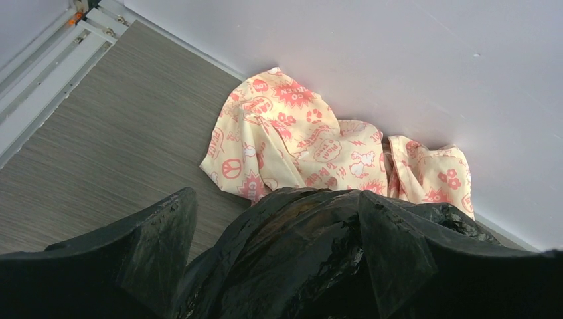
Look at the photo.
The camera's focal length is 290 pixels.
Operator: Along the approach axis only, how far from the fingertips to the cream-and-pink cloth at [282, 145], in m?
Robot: Approx. 0.194 meters
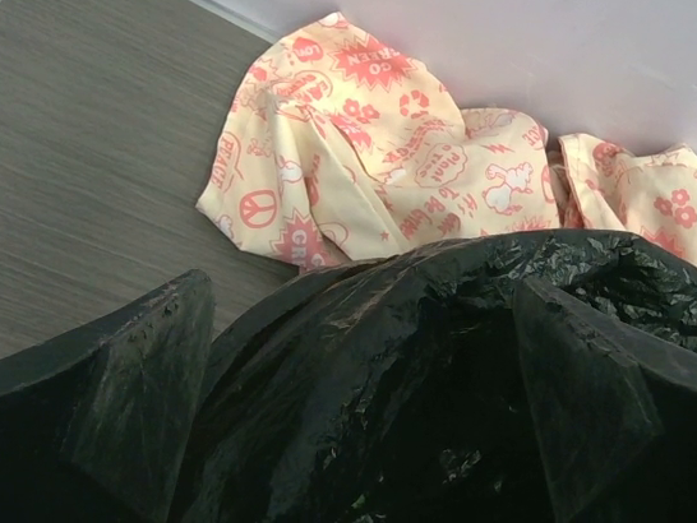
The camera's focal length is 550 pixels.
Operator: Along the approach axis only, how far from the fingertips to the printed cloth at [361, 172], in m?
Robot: Approx. 0.190 meters
